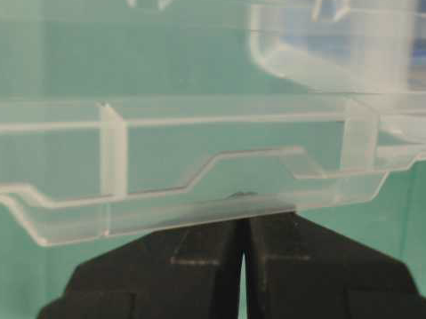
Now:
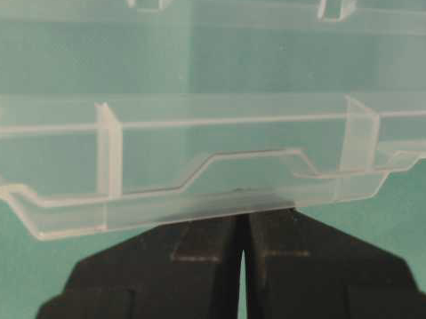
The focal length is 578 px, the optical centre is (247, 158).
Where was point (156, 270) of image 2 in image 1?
on the gripper
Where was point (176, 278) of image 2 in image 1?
on the gripper
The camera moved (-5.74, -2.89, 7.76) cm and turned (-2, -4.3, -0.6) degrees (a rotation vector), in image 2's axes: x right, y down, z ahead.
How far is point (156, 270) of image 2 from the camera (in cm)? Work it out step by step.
Match in image 1: it moves with the camera, so can't triangulate
Depth ≈ 8.6 cm
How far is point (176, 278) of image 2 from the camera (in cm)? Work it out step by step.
Match in image 1: it moves with the camera, so can't triangulate
Depth ≈ 8.3 cm
